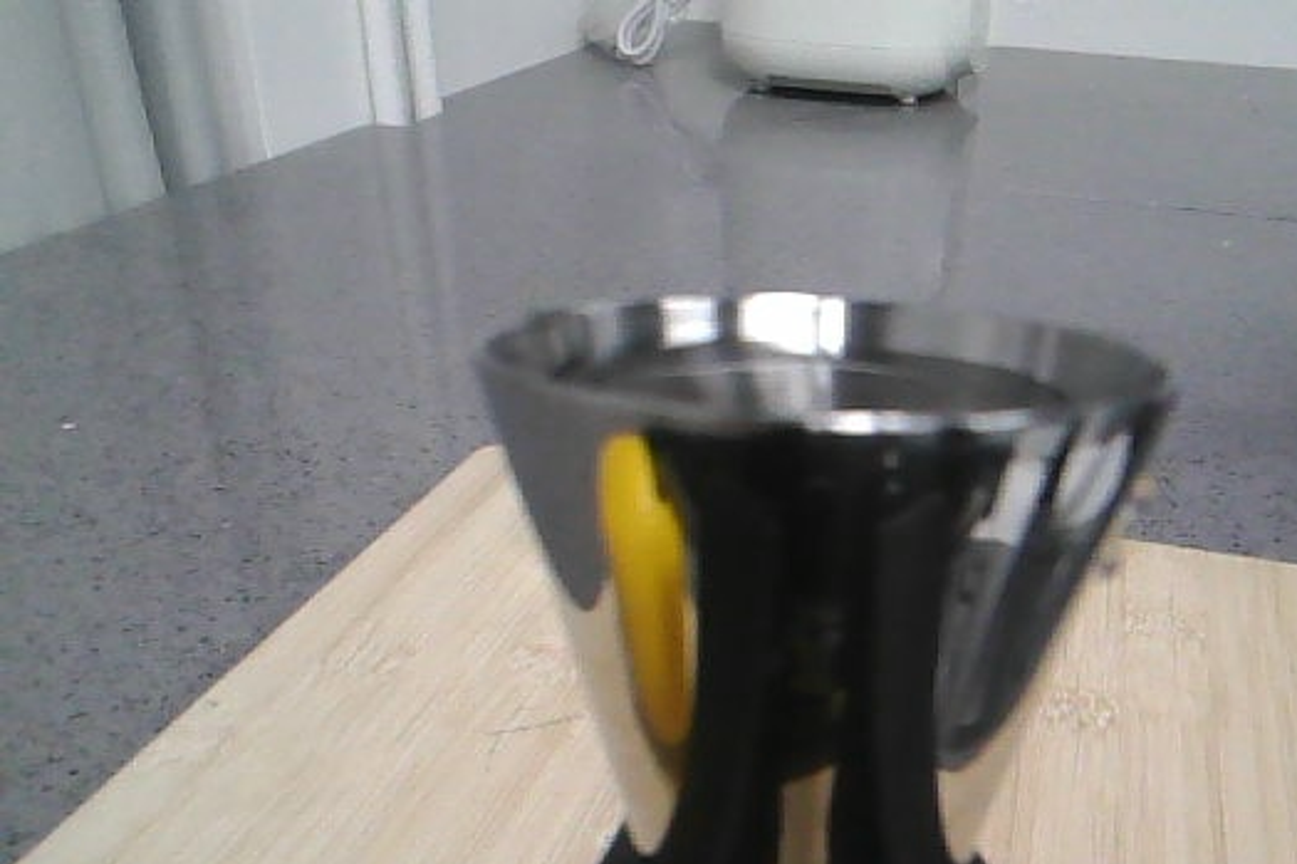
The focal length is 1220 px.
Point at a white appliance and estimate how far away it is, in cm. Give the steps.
Position in the image: (882, 48)
Endpoints: (726, 50), (978, 50)
Apparent span = 978 − 726 = 252 px
Physical span ≈ 19.8 cm
Distance = focal length × physical span ÷ apparent span = 1220 × 19.8 ÷ 252 = 95.9 cm
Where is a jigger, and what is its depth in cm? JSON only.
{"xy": [823, 518], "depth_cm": 6.2}
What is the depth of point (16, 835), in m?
0.259
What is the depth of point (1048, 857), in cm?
23.8
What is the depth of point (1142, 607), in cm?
31.8
